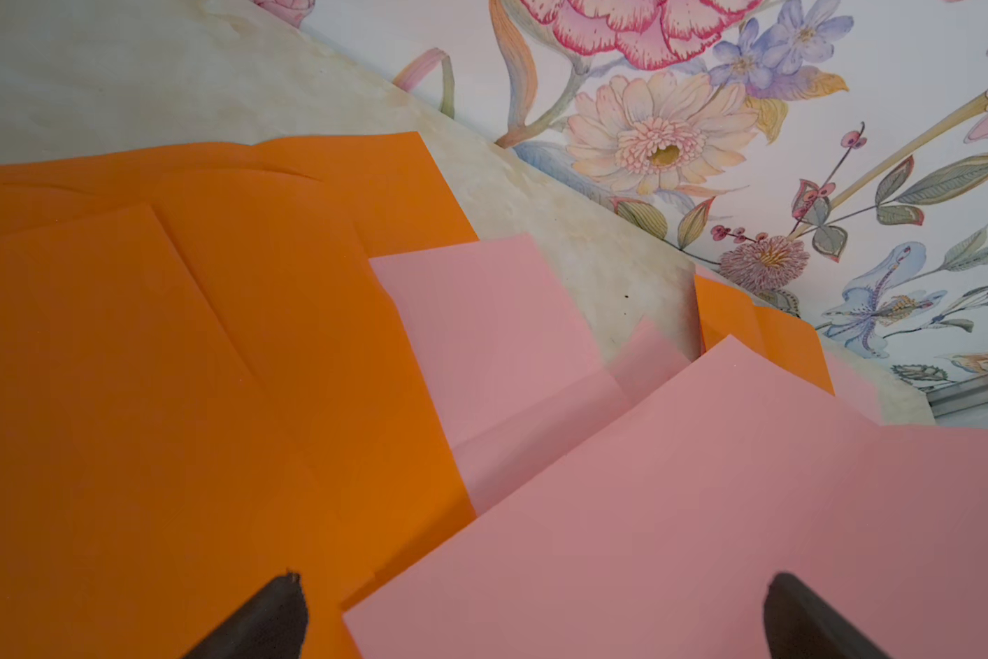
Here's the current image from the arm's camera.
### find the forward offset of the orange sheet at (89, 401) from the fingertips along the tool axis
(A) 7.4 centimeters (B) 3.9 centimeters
(A)

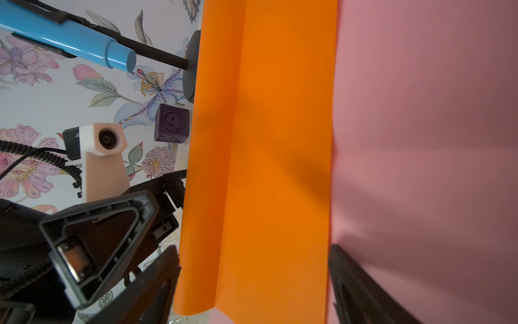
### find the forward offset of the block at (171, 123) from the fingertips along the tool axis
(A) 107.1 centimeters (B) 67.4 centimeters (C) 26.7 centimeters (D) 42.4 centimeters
(C)

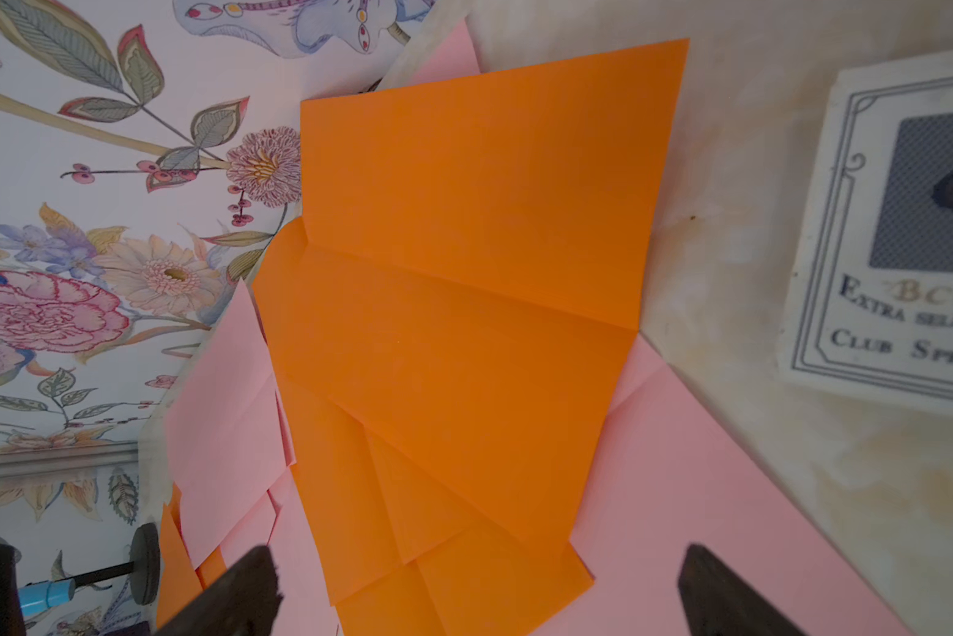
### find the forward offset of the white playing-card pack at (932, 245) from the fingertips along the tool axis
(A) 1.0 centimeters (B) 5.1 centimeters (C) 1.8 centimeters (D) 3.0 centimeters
(B)

